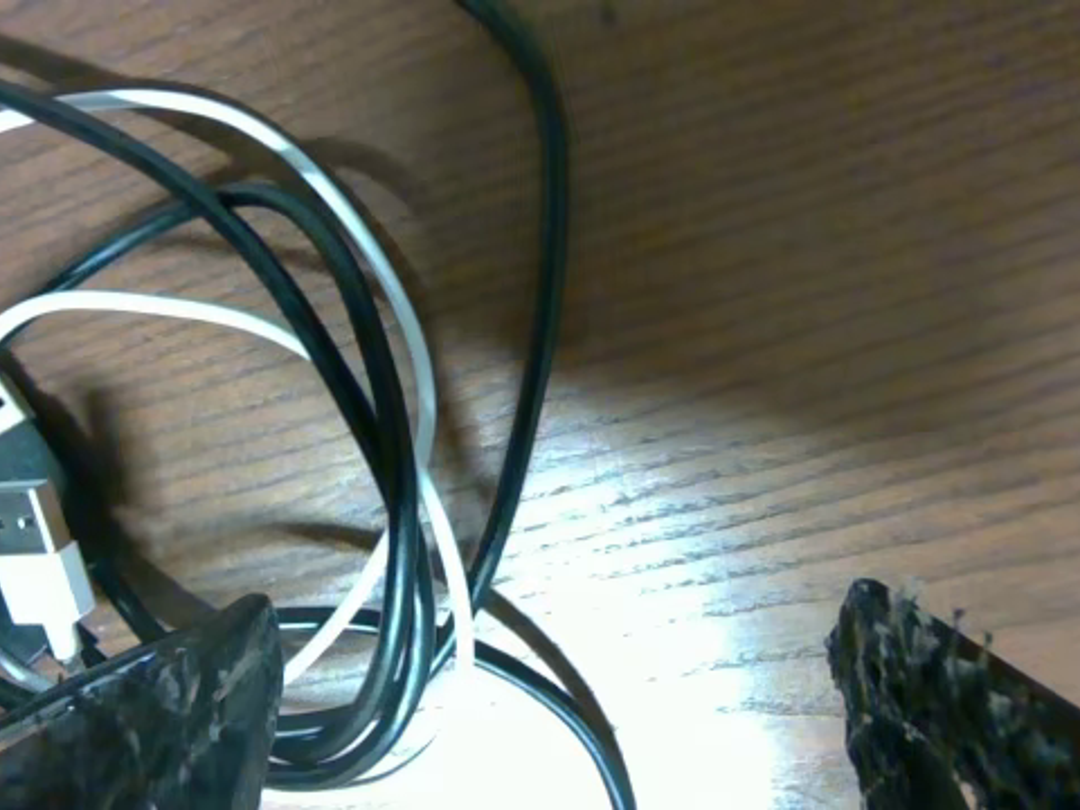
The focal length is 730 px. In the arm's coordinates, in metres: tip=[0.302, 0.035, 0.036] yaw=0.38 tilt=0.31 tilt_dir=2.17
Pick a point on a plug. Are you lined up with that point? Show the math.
Plug: pixel (39, 565)
Where the gripper would land: (562, 550)
Error right in the image ≈ -0.096 m
Error up in the image ≈ -0.001 m
Image right, in the arm's axes = (cos(yaw), sin(yaw)) = (cos(0.38), sin(0.38)) = (0.929, 0.371)
Image up, in the arm's axes = (-sin(yaw), cos(yaw)) = (-0.371, 0.929)
Move = error right × image right + error up × image up = -0.096 × (0.929, 0.371) + (-0.001) × (-0.371, 0.929) = (-0.089, -0.037) m
New position = tip + move = (0.302, 0.035) + (-0.089, -0.037) = (0.213, -0.002) m
Length of the move = √((-0.089)² + (-0.037)²) = 0.096 m
Lined up (within 0.02 m)? 0.096 ≥ 0.02, so no
